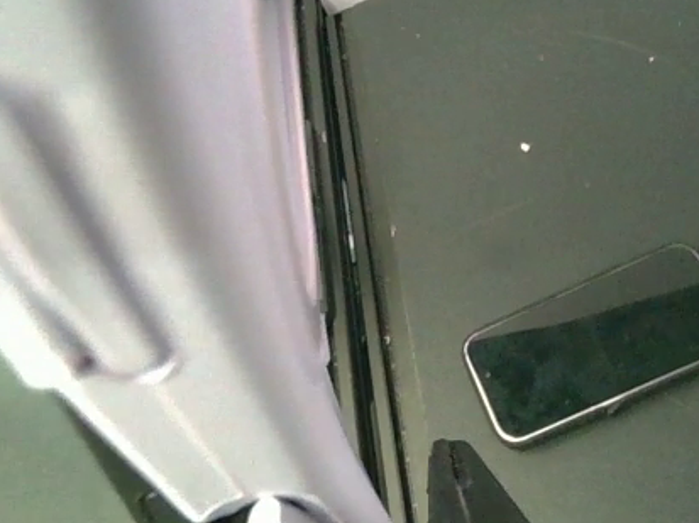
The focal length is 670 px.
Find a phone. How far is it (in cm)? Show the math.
Location: (561, 363)
Edge pixels: (582, 284), (632, 399)
Size in the image = sqrt((632 - 582)^2 + (399 - 284)^2) = 125 px
Actual size ≈ 7.3 cm
Depth = focal length * actual size / size in the image = 670 * 7.3 / 125 = 39.1 cm
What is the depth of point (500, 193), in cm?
46.9
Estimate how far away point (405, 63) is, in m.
0.580
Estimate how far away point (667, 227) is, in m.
0.408
